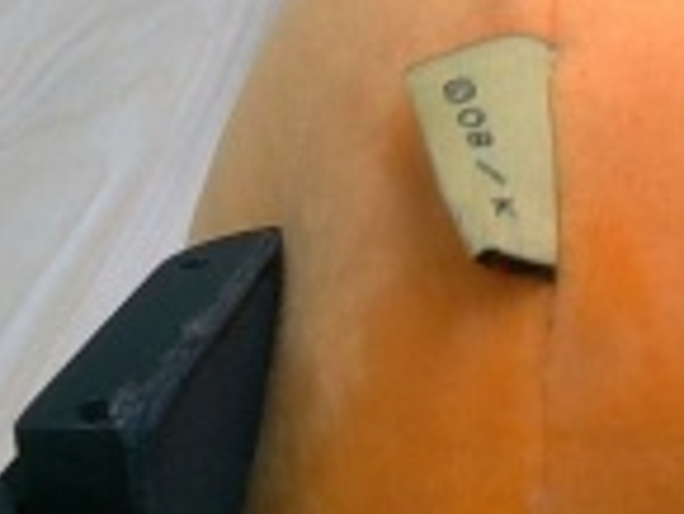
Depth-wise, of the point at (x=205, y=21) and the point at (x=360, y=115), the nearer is the point at (x=360, y=115).
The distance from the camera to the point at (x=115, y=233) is 0.224 m.
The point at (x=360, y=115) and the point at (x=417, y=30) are 0.008 m apart.
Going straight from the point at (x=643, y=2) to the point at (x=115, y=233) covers 0.165 m.
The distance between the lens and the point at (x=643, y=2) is 0.074 m.
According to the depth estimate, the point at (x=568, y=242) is 0.068 m from the camera.
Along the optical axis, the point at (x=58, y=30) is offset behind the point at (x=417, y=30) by 0.183 m.
